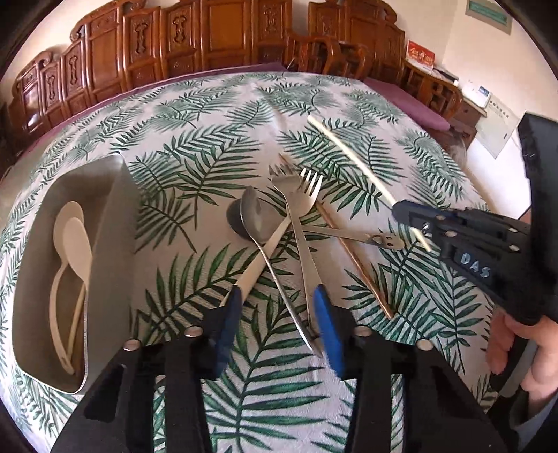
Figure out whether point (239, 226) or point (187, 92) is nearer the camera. Point (239, 226).
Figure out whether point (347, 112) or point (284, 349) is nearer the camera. Point (284, 349).
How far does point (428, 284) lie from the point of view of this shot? About 6.4 inches.
